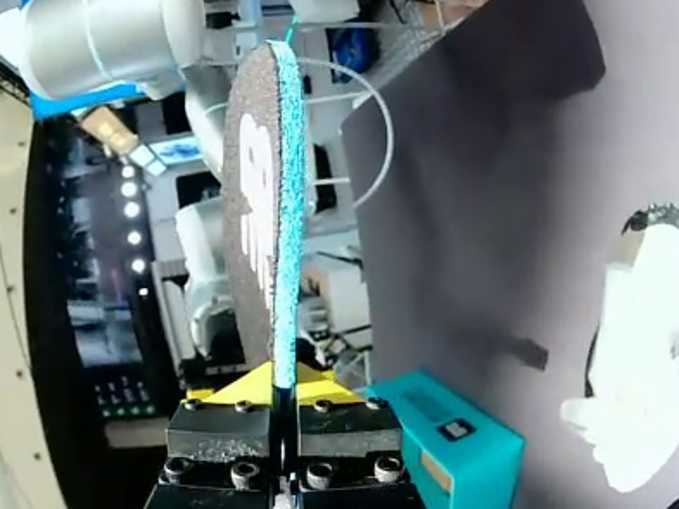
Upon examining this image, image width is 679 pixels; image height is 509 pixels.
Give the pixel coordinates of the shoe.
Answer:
[638, 351]

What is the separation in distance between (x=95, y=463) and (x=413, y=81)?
670.9 centimetres

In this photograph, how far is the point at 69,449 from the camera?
3.897 m

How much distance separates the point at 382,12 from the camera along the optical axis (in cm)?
181.5

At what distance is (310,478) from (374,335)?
1047 millimetres

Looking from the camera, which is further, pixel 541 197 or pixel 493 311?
pixel 493 311

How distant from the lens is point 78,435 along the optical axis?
416.9 cm

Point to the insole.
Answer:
(266,199)

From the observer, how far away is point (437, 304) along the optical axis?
28.07 inches

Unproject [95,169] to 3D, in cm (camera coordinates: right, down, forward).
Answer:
(-395.8, -134.3, 490.6)

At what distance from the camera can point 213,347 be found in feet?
1.115

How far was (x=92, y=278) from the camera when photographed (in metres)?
4.887

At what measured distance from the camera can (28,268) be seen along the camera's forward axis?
12.934 feet

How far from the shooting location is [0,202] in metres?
3.486

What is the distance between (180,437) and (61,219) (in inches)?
251.91

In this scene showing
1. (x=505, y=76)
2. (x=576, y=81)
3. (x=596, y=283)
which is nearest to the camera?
(x=576, y=81)

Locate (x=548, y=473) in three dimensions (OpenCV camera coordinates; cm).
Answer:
(33.3, 34.0, 42.1)

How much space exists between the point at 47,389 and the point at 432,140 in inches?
231.17

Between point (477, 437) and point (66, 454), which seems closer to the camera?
point (477, 437)
